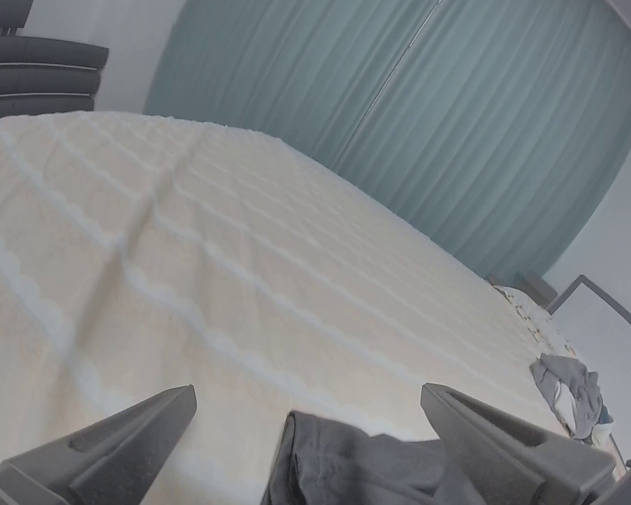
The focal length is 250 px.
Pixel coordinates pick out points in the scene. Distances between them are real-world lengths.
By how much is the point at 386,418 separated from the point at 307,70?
68.37 inches

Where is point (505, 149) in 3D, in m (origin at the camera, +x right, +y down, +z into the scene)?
(1.183, -0.656, 1.261)

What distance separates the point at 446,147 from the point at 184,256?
63.59 inches

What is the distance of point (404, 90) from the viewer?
129.4 cm

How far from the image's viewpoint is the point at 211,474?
0.088 m

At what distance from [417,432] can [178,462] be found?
190 millimetres

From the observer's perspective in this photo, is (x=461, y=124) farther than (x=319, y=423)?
Yes

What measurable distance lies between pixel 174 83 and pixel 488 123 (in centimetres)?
216.1

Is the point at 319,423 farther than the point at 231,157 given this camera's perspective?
No

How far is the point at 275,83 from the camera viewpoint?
4.621 feet

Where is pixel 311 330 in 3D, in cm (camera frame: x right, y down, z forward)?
(-0.4, 7.1, 21.7)

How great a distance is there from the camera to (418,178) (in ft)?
4.784

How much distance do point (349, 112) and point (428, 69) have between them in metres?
0.558

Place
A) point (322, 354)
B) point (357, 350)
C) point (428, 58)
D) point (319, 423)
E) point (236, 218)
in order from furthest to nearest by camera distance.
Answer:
point (428, 58), point (236, 218), point (357, 350), point (322, 354), point (319, 423)

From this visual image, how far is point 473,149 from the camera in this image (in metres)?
1.321

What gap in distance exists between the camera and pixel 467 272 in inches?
44.28

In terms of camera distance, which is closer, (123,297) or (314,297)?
(123,297)

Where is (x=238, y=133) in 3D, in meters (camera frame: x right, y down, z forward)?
(-0.274, -0.434, 0.825)

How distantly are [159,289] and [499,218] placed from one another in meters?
1.859

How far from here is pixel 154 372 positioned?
0.373 ft

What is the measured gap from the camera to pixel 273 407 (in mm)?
139

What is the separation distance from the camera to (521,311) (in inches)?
41.13

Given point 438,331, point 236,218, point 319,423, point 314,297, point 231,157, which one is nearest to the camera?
point 319,423
